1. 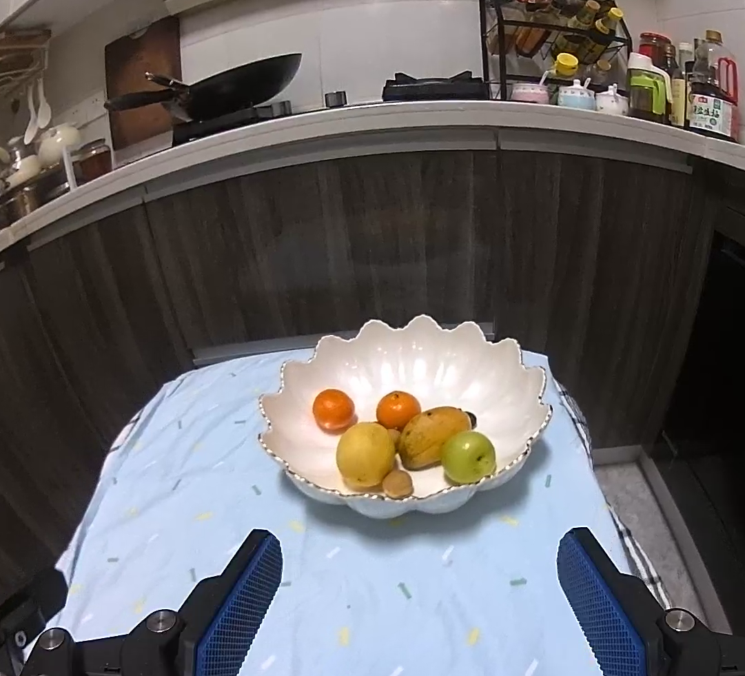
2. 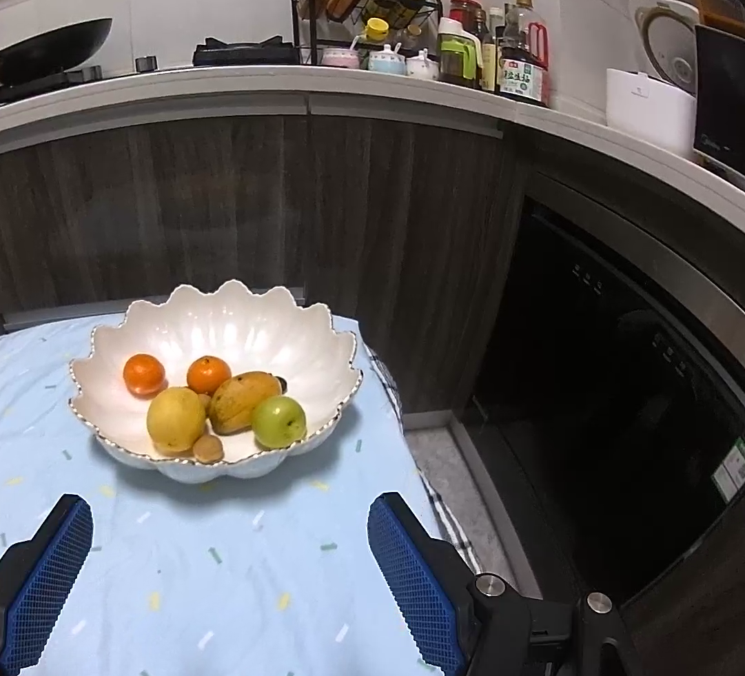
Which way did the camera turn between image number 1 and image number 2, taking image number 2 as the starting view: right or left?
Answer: Left
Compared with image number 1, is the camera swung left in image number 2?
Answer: No
